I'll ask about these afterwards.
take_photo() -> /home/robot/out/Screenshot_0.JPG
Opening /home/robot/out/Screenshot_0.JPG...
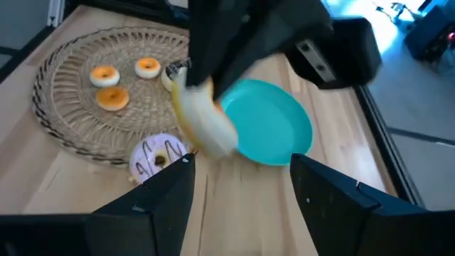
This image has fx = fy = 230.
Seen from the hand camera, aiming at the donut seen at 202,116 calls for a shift up.
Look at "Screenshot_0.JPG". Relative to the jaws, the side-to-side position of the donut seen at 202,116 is 0.020 m left.
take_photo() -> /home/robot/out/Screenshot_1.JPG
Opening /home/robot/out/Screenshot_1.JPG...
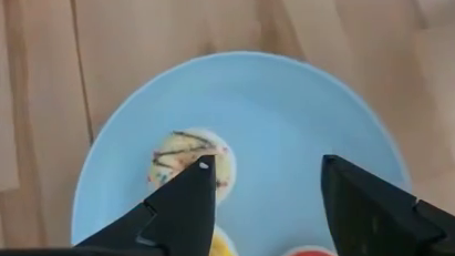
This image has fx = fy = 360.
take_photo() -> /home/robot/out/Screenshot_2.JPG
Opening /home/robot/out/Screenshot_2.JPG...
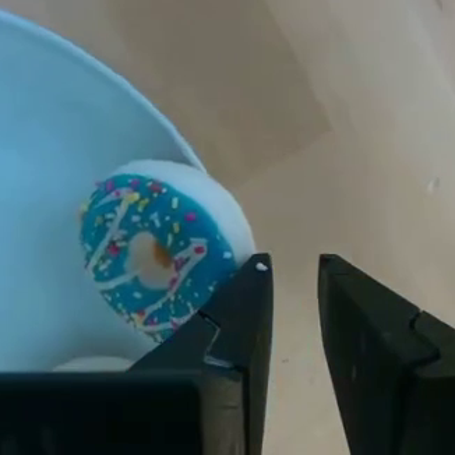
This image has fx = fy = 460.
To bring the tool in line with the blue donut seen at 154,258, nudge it left.
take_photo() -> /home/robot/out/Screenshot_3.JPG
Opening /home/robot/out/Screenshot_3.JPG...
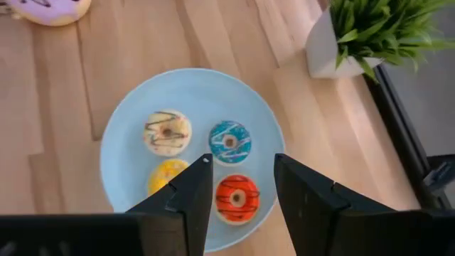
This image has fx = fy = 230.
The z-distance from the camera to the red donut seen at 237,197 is 0.231 m.
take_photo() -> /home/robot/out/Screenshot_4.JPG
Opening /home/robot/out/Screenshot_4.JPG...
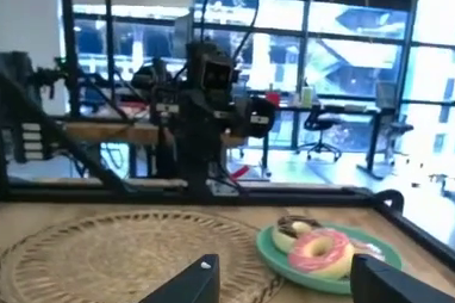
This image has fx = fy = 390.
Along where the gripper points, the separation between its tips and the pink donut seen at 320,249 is 0.357 m.
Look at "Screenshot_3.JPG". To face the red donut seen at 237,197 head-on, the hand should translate 0.000 m left and 0.090 m down.
